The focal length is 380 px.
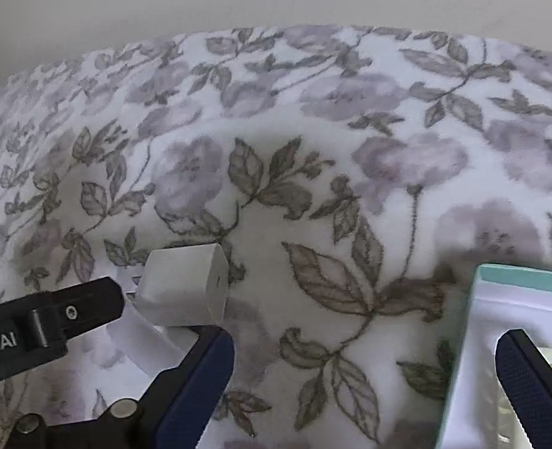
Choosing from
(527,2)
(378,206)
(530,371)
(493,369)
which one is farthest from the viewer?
(527,2)

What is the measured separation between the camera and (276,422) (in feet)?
0.541

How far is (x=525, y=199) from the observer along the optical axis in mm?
182

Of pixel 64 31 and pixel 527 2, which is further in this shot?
pixel 64 31

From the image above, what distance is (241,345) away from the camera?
0.626 feet

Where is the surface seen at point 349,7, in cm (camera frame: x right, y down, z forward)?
(6.0, -20.7, 31.4)

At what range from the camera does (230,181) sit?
0.252 metres

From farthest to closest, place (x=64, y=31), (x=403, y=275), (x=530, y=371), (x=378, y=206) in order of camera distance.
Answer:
(x=64, y=31), (x=378, y=206), (x=403, y=275), (x=530, y=371)

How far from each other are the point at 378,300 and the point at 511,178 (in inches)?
4.34

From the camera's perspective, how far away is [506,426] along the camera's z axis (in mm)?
121

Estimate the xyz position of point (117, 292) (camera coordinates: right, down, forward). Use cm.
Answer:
(-7.3, 2.9, 15.9)

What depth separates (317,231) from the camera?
0.212 m

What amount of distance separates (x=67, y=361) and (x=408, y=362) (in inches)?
8.50

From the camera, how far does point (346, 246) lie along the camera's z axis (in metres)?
0.202

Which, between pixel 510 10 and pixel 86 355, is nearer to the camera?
pixel 86 355

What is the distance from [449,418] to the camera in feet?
0.454

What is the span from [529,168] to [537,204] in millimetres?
27

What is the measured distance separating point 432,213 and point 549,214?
70 mm

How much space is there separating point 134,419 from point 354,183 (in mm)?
182

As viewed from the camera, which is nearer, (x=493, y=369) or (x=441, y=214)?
(x=493, y=369)

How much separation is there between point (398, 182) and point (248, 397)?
14.6cm

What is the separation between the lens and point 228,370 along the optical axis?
0.354 ft

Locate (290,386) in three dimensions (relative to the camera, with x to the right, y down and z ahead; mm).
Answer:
(4, 78, 172)
